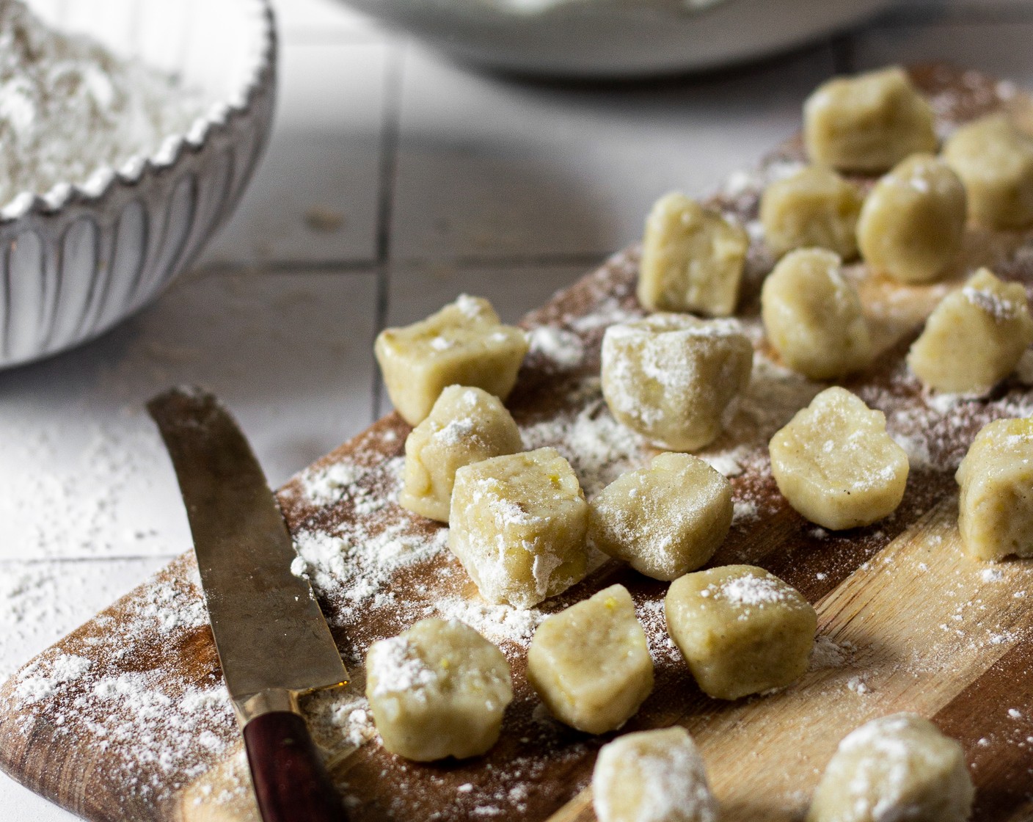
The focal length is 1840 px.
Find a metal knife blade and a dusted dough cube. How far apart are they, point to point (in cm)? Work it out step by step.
Metal knife blade: at (246, 563), depth ≈ 31.1 cm
Dusted dough cube: at (521, 526), depth ≈ 30.0 cm
Difference in the image plane ≈ 4.7 cm
Depth difference = 31.1 - 30.0 = 1.1 cm
Distance = √(difference in the image plane² + depth difference²) = √(4.7² + 1.1²) = 4.8 cm
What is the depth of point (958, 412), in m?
0.337
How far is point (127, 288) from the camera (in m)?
0.351
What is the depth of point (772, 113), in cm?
44.7
